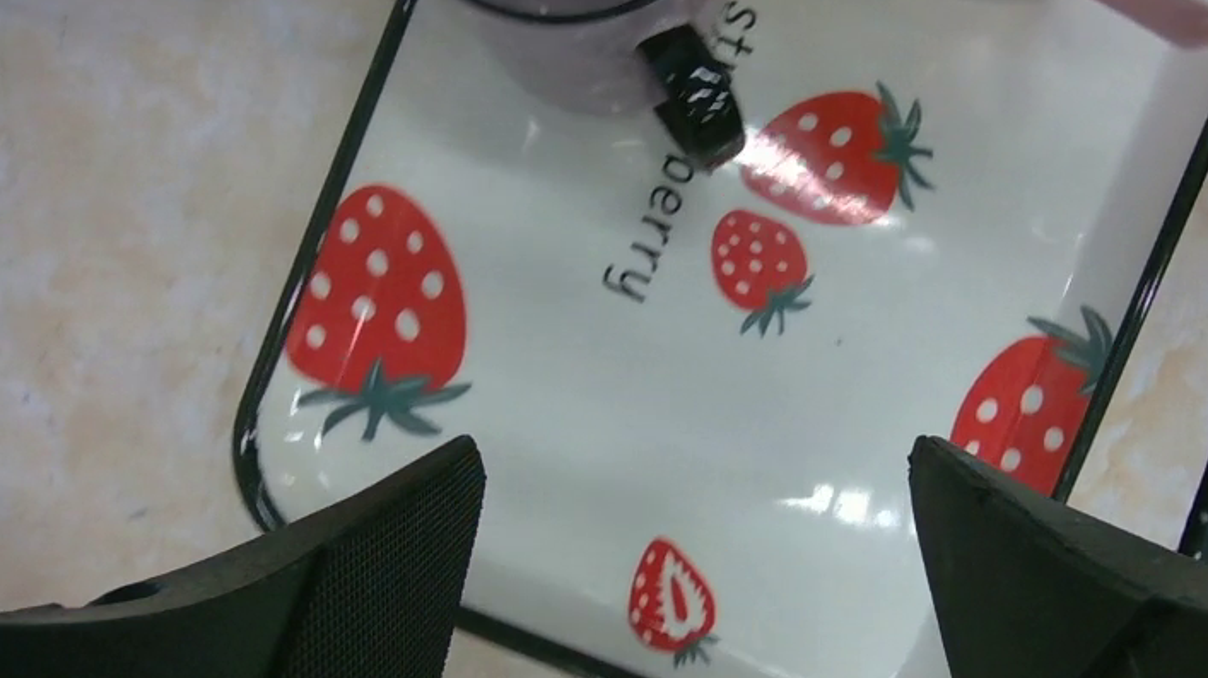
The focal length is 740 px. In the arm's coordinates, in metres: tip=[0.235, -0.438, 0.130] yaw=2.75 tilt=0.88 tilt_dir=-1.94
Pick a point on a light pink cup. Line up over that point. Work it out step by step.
Light pink cup: at (1174, 14)
Where the gripper would land: (702, 418)
Offset right in the image ~ 0.128 m
Offset up in the image ~ 0.115 m
Image right, in the arm's axes = (cos(yaw), sin(yaw)) = (cos(2.75), sin(2.75)) = (-0.924, 0.382)
Image up, in the arm's axes = (-sin(yaw), cos(yaw)) = (-0.382, -0.924)
Move = offset right * image right + offset up * image up = 0.128 * (-0.924, 0.382) + 0.115 * (-0.382, -0.924) = (-0.162, -0.057) m
Goal = tip + move = (0.235, -0.438) + (-0.162, -0.057) = (0.073, -0.495) m
Distance to move = sqrt((-0.162)**2 + (-0.057)**2) = 0.172 m
Lined up already (within 0.02 m)? 0.172 >= 0.02, so no
